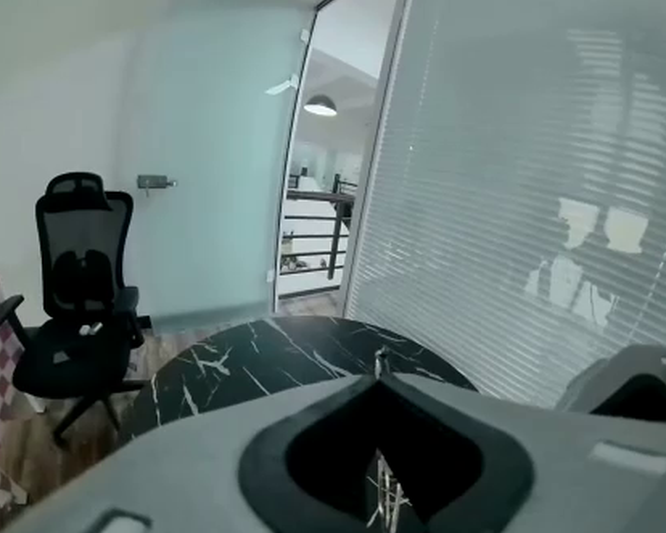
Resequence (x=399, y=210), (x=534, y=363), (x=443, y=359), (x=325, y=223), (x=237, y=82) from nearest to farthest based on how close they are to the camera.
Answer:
(x=534, y=363) < (x=443, y=359) < (x=399, y=210) < (x=237, y=82) < (x=325, y=223)

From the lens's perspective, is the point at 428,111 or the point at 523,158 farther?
the point at 428,111

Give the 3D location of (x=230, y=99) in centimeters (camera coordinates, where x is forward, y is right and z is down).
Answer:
(132.3, -67.7, -103.3)

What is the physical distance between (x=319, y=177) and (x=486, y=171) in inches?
91.46

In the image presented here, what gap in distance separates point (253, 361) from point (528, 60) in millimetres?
1073

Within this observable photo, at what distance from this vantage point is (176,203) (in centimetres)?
140.9

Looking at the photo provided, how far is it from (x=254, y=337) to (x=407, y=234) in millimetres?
580

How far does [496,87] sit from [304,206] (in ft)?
6.313

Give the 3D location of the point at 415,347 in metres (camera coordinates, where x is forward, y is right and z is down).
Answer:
(0.708, 0.252, 0.255)

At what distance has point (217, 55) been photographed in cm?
116.2

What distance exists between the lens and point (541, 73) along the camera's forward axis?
37.0 cm

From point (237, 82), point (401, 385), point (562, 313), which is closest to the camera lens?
point (401, 385)

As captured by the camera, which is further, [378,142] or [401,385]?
[378,142]

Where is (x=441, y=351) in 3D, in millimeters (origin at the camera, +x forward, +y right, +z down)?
(711, 344, 282)

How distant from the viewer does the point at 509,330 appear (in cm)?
53.0

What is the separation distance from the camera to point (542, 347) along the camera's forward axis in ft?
1.492

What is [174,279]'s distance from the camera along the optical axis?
1.567m

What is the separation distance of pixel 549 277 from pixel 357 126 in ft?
9.066

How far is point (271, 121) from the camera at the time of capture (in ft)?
4.980

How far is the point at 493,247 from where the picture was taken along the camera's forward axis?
0.557 m

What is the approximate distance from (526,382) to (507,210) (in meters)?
0.470

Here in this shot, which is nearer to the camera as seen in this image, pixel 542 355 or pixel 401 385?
pixel 401 385

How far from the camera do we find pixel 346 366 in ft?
2.010
